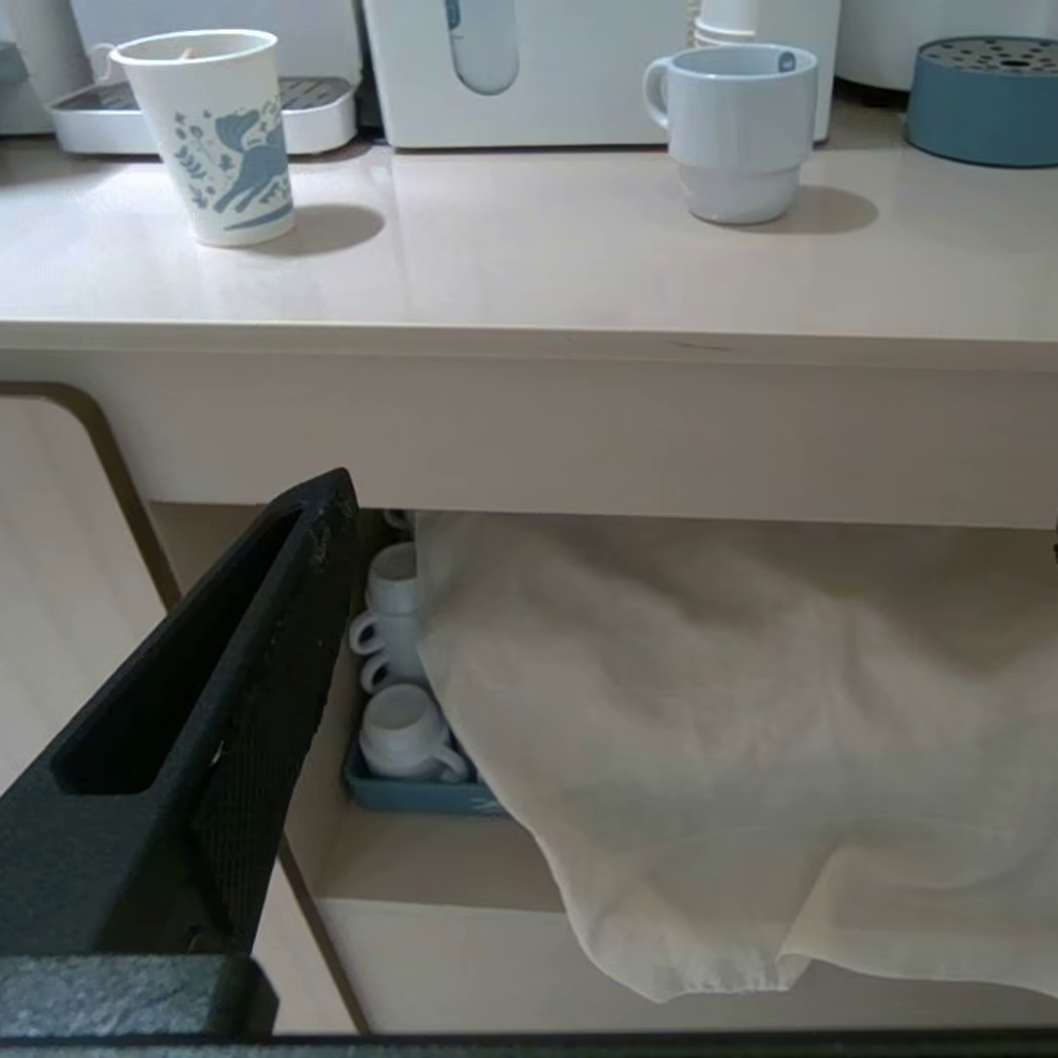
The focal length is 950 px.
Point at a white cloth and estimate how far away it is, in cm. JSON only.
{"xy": [798, 725], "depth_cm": 70.2}
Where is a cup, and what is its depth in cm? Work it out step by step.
Pixel: (732, 93)
Edges: (670, 134), (813, 134)
Apparent size = 813 − 670 = 143 px
Physical size ≈ 7.2 cm
Depth = focal length × physical size / apparent size = 950 × 7.2 / 143 = 47.8 cm
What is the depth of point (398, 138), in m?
0.60
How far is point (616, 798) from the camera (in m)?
0.74
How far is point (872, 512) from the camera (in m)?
0.46
